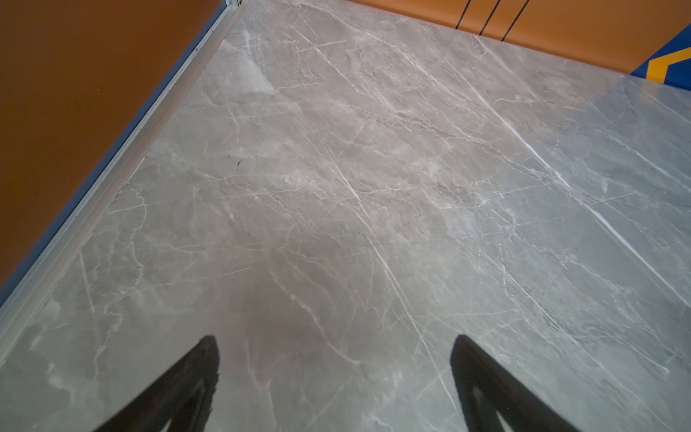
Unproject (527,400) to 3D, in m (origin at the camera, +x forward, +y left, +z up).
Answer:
(0.064, -0.050, -0.047)

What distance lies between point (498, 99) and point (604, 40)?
22.9 centimetres

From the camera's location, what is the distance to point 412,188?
0.22 m

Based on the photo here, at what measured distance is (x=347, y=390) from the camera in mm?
154

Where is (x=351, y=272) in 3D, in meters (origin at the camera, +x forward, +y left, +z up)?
(0.186, -0.009, -0.043)

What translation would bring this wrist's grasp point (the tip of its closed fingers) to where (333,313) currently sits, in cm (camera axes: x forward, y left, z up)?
(7.8, 0.3, -1.6)

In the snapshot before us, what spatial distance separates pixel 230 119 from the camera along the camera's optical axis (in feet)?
0.77

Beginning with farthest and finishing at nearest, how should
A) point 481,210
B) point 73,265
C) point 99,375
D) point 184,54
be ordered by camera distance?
point 184,54, point 481,210, point 73,265, point 99,375

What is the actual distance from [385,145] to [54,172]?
29.5 cm

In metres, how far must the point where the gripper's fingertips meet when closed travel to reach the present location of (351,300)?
0.08

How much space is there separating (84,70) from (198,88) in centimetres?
8.9

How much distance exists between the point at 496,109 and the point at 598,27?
23.3 centimetres

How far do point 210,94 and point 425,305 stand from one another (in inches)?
10.68

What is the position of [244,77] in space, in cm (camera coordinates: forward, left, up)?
(26.1, 10.2, 13.6)

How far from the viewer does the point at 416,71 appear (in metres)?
0.29

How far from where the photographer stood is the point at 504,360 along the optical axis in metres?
0.17

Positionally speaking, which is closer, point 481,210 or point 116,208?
point 116,208

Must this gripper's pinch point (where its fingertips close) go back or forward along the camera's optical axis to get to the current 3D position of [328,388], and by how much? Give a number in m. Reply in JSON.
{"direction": "forward", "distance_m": 0.060}

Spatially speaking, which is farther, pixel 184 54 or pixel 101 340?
pixel 184 54

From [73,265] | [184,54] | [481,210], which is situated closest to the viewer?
[73,265]

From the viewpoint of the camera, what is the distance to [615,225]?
230 millimetres

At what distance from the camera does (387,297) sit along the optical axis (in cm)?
18.1

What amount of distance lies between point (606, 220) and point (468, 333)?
0.19 m

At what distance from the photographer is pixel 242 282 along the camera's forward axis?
175mm

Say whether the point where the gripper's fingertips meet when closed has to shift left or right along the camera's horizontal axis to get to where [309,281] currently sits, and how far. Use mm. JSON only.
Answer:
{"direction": "left", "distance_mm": 21}

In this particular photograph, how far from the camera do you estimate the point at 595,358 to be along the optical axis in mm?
178
